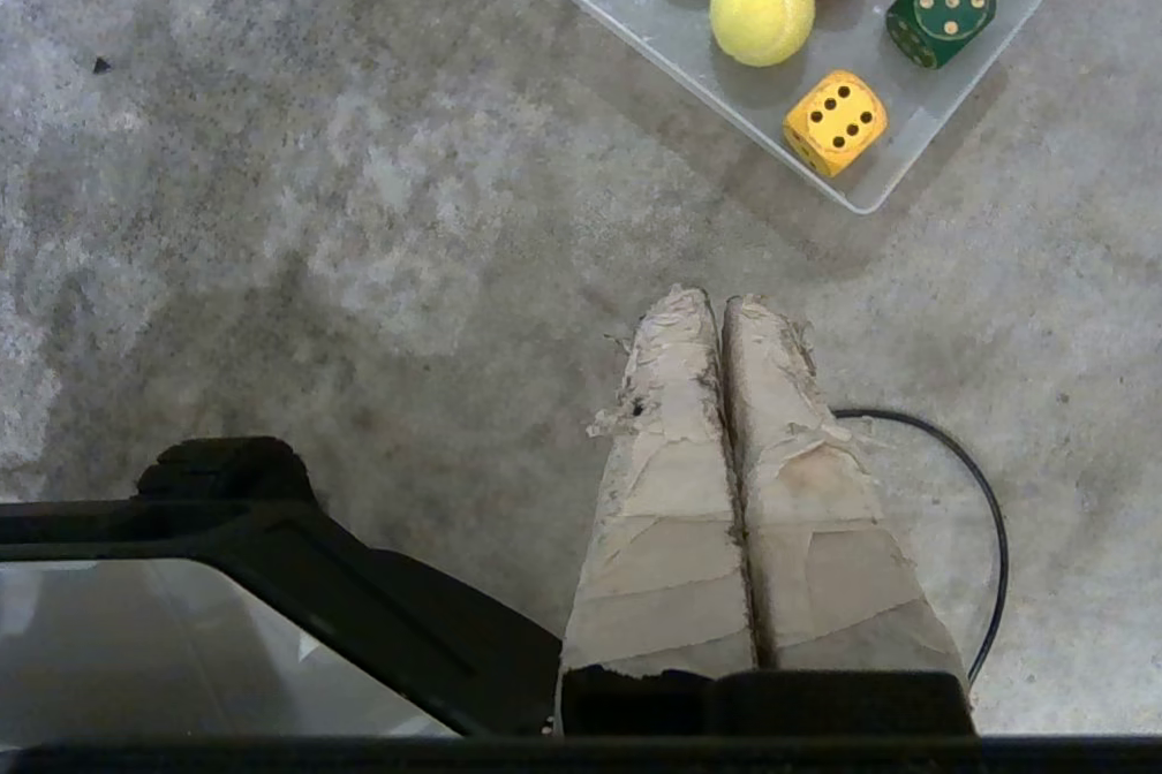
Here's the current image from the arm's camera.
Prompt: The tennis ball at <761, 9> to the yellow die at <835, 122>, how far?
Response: 81 mm

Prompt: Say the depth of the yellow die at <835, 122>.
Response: 459 mm

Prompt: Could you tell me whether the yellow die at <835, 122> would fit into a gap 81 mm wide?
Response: Yes

